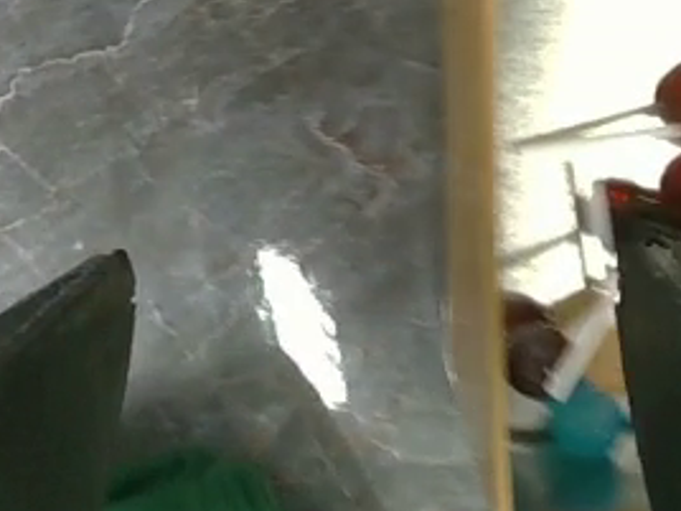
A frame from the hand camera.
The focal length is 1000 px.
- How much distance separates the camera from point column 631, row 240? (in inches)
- Point column 631, row 240 has a depth from the camera of 7.1 inches.
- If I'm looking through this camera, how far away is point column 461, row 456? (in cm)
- Point column 461, row 456 lies at roughly 20.9 centimetres from the camera.
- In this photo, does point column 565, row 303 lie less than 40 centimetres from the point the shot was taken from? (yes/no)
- yes
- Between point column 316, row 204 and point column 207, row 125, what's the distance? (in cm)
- A string stretched from point column 316, row 204 to point column 207, row 125 would measure 2.5 centimetres.
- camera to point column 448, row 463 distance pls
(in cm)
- In camera coordinates, point column 448, row 463 has a depth of 21.0 centimetres.
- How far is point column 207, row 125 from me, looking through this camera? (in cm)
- Point column 207, row 125 sits 18.0 centimetres from the camera.
